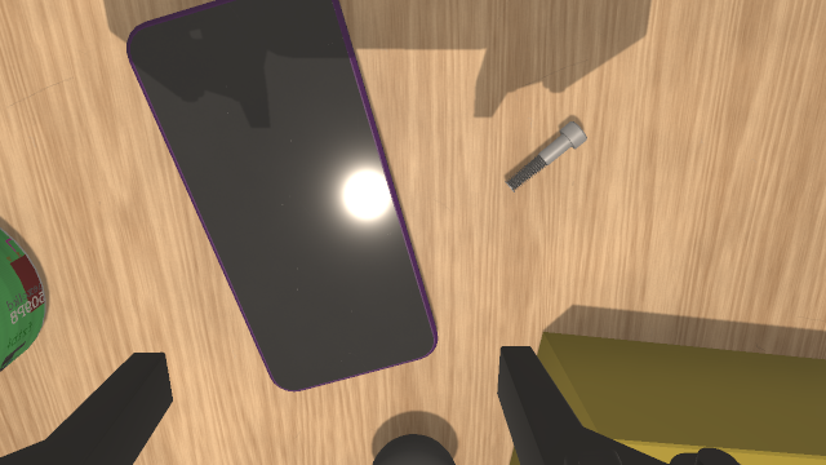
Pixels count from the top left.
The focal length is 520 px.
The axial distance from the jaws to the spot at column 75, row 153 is 0.114 meters.
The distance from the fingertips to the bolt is 0.130 meters.
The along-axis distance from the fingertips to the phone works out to 0.106 meters.
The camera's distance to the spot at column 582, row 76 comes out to 0.191 meters.
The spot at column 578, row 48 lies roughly 0.151 meters from the fingertips.
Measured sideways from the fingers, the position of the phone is 0.027 meters left.
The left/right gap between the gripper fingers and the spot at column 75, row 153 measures 0.106 meters left.
